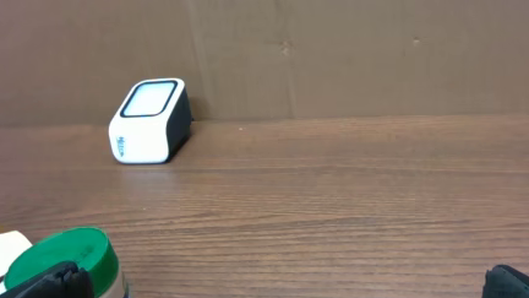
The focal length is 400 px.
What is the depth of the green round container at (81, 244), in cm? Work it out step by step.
Physical span: about 6.7 cm
Edges: (21, 254), (117, 266)
Apparent span = sqrt((117 - 21)^2 + (266 - 254)^2) = 97 px
Depth = focal length * physical span / apparent span = 400 * 6.7 / 97 = 27.6 cm
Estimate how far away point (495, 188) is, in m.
0.421
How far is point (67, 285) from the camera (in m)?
0.087
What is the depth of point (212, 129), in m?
0.659
